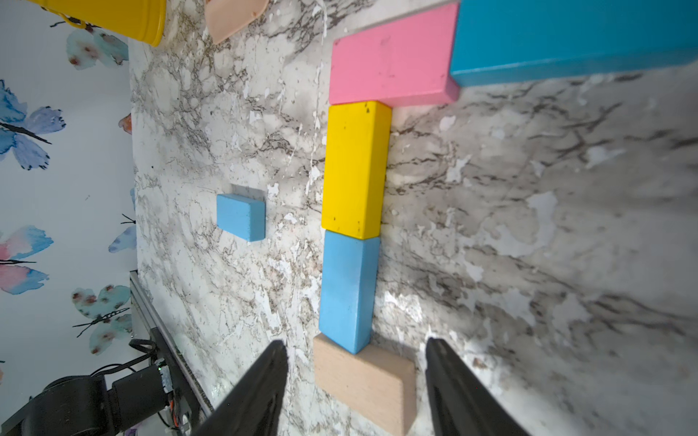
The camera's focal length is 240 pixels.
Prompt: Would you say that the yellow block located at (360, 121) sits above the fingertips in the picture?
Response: Yes

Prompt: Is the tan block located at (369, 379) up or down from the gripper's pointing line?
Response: Down

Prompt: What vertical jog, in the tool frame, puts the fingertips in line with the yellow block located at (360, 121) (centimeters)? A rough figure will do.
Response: 7 cm up

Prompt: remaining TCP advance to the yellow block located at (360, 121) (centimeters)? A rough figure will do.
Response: 6 cm

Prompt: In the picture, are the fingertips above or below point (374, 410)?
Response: Above

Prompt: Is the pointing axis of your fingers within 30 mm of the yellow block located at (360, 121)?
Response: No

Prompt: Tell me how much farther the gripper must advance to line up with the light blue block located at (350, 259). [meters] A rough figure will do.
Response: 0.04 m

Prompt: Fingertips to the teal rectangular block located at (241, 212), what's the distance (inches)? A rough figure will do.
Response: 6 in

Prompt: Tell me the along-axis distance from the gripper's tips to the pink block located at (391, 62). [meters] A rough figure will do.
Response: 0.06 m

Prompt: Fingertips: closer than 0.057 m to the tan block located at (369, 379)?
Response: Yes

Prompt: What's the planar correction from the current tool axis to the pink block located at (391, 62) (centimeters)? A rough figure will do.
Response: 2 cm right / 10 cm up

